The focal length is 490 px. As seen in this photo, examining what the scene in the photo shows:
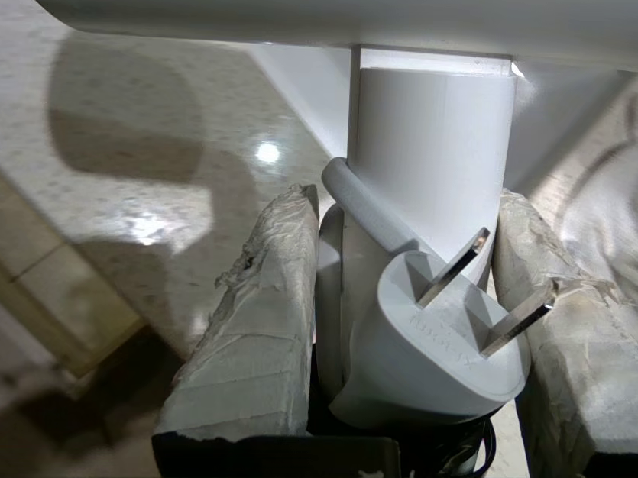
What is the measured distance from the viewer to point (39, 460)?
70.7cm

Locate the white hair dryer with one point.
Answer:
(432,138)

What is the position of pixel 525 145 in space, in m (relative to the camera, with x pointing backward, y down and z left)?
(-0.488, -0.096, -0.212)

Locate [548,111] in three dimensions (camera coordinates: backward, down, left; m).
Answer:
(-0.494, -0.134, -0.241)

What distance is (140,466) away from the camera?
2.470 ft

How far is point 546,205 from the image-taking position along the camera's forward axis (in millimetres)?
464

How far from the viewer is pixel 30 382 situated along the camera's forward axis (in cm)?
71.1

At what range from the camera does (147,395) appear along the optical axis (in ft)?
2.51

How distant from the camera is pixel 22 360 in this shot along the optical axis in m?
0.71

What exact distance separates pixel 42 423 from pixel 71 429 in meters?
0.04

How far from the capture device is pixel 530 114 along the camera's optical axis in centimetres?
49.6

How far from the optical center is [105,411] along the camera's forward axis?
29.19 inches
